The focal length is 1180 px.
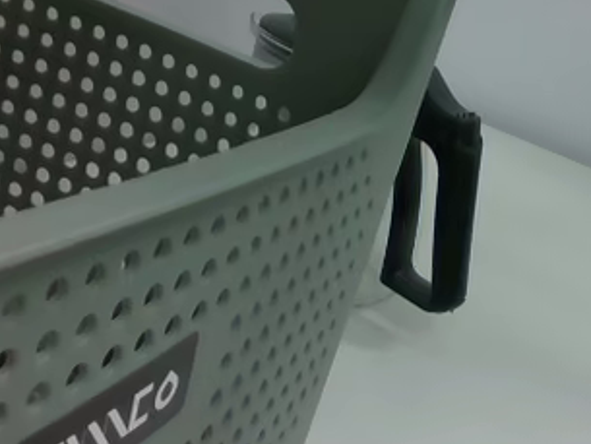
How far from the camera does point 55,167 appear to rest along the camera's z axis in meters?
0.458

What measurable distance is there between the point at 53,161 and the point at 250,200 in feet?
0.723

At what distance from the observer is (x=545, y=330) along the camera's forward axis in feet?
1.977

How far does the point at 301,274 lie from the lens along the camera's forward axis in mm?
307

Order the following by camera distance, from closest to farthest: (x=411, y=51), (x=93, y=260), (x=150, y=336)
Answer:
(x=93, y=260) < (x=150, y=336) < (x=411, y=51)

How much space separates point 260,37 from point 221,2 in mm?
235

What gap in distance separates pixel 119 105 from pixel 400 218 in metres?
0.162

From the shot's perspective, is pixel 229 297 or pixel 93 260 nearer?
pixel 93 260

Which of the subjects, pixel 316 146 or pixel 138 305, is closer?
pixel 138 305

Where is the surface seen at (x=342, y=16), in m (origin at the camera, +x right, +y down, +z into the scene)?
(0.016, -0.069, 0.393)

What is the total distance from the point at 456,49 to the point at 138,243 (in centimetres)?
78.4

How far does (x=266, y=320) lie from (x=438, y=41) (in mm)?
97

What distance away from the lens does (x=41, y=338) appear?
0.666ft

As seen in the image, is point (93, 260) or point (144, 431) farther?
point (144, 431)

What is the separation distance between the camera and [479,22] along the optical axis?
3.122 ft

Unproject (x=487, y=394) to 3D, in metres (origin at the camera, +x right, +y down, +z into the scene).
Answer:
(0.085, 0.077, 0.520)

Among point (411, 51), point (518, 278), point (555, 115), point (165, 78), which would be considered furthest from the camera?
point (555, 115)

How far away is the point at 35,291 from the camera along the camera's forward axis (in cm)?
19.4

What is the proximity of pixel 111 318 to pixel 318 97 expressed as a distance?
0.198 meters

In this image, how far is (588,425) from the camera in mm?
519

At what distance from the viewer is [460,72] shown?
3.188 feet

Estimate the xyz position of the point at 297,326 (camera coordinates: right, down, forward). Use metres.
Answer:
(0.001, 0.029, 0.321)

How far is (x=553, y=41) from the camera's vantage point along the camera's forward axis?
927 mm
